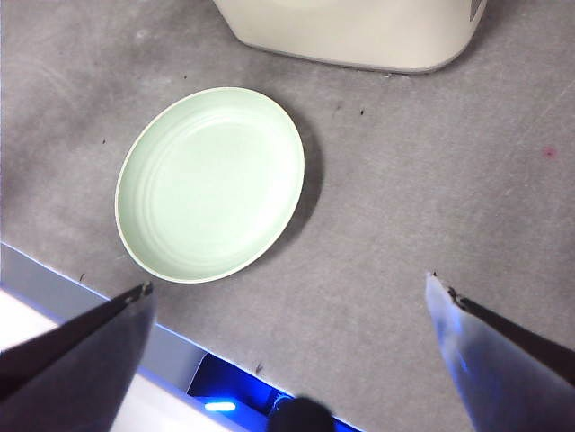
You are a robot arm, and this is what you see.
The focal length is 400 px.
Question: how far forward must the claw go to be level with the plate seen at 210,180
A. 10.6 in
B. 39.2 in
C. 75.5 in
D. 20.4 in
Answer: A.

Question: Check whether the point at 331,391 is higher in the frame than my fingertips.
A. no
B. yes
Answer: A.

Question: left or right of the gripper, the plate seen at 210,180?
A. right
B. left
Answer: B.

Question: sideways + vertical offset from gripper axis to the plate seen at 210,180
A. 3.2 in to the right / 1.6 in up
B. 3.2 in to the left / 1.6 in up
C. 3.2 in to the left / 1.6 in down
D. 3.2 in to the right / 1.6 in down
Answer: C.

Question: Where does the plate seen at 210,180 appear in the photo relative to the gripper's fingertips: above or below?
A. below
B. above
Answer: B.

